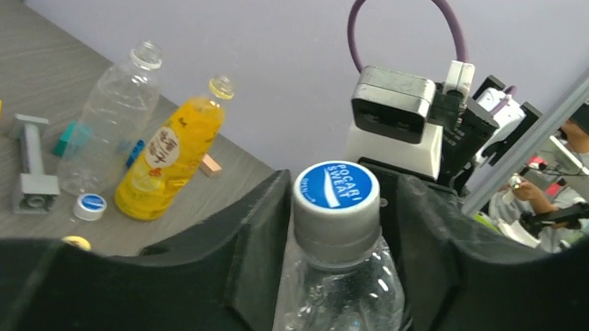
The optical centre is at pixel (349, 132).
Express the location of the yellow bottle relative to the camera as a 3D vector in cm, with the axes being x right, y down, z forward. -> (-22.7, 4.7, 45.7)
